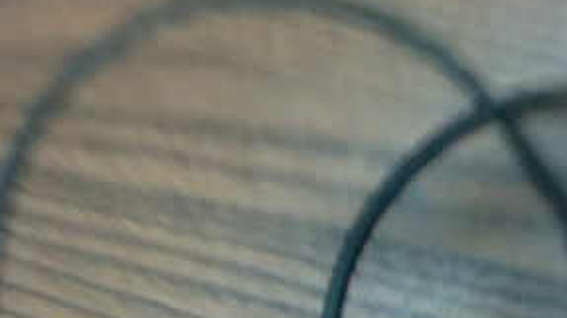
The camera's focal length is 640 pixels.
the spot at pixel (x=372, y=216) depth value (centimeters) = 15.1
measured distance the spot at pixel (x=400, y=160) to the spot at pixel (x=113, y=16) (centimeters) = 9.2
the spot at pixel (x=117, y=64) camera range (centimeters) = 18.3
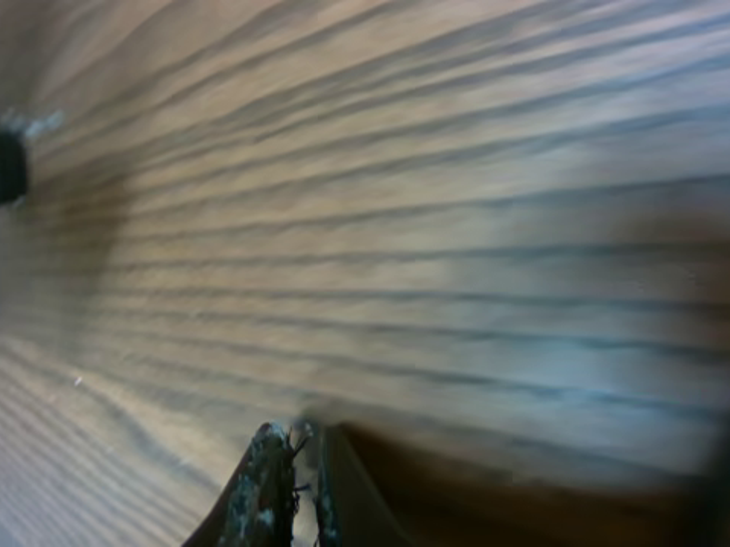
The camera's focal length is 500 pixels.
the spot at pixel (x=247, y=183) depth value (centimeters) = 11.4
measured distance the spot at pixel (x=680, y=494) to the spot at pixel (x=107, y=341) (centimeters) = 14.0
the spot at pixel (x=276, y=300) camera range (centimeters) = 10.9
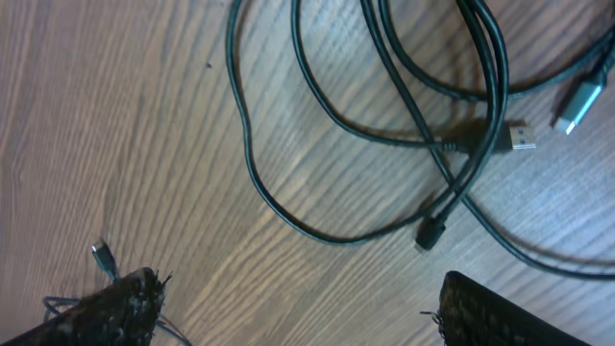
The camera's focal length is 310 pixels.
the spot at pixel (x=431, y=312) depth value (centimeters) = 24.5
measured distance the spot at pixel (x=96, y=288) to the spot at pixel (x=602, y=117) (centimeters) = 44.9
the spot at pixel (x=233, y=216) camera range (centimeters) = 25.1
